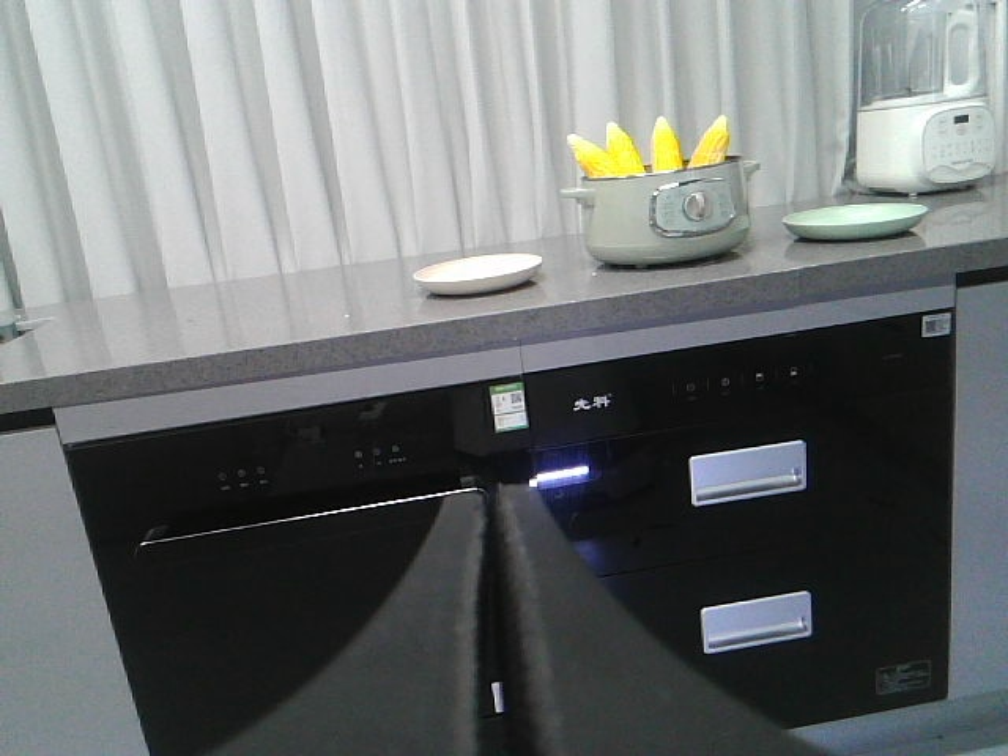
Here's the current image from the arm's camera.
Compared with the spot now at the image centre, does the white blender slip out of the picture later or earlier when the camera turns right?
Later.
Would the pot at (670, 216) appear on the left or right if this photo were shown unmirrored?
Right.
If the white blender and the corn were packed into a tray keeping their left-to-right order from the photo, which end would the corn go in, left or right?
Left.
